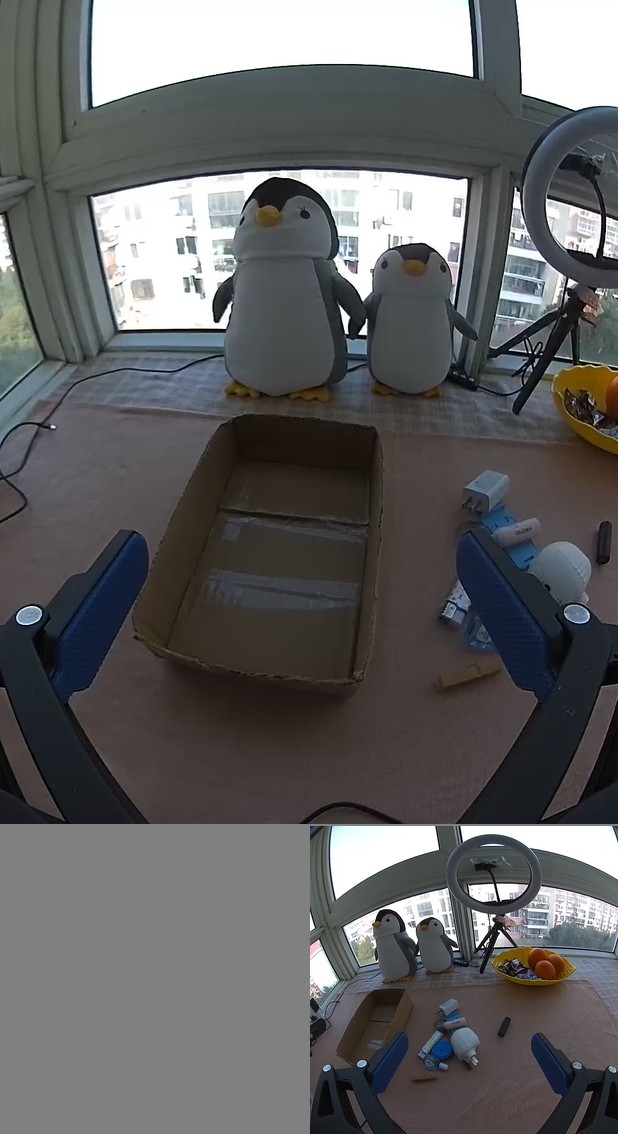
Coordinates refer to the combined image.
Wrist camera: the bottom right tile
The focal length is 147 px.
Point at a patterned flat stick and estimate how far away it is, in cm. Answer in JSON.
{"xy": [430, 1043], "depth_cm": 32.5}
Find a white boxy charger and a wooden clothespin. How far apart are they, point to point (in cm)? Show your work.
White boxy charger: pixel (448, 1006), depth ~ 38.5 cm
Wooden clothespin: pixel (424, 1077), depth ~ 25.9 cm
Gap across the image ~ 14.7 cm
Depth gap = 38.5 - 25.9 = 12.6 cm
Total distance = sqrt(gap across the image**2 + depth gap**2) = sqrt(14.7**2 + 12.6**2) = 19.4 cm
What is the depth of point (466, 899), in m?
0.361
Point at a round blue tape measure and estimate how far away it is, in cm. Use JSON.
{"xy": [442, 1050], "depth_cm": 30.7}
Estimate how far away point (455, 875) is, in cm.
29.0
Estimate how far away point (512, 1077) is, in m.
0.251
